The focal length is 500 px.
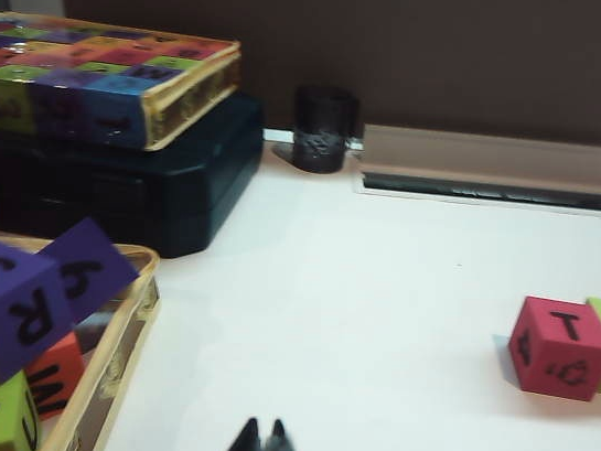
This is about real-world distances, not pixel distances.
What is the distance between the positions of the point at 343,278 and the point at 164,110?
22.7cm

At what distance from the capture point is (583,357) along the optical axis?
339mm

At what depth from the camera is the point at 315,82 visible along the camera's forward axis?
0.709 m

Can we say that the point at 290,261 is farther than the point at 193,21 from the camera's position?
No

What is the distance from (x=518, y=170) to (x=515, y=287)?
0.294 m

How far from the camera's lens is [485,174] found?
0.721m

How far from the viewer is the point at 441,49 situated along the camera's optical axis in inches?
26.52

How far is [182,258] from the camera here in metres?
0.478

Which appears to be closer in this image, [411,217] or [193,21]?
[411,217]

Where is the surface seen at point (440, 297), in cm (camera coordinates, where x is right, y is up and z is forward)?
(12.8, -6.6, 45.5)

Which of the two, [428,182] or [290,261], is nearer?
[290,261]

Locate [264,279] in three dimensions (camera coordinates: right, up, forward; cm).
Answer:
(-3.3, -4.9, 45.7)

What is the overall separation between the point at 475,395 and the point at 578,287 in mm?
209

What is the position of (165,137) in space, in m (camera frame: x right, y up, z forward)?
(-0.127, 0.083, 0.480)

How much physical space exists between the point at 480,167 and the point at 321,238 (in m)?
0.316

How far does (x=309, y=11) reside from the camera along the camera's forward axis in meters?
0.664

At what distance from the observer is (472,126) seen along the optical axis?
28.52 inches

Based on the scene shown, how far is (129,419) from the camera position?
31.4cm

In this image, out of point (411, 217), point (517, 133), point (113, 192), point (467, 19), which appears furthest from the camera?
point (517, 133)

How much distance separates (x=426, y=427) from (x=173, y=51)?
48.2cm

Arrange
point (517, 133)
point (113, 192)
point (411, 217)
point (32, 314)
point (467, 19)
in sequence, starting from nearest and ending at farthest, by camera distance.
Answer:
point (32, 314) < point (113, 192) < point (411, 217) < point (467, 19) < point (517, 133)

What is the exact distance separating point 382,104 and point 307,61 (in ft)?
0.398

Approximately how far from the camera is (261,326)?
40.0cm
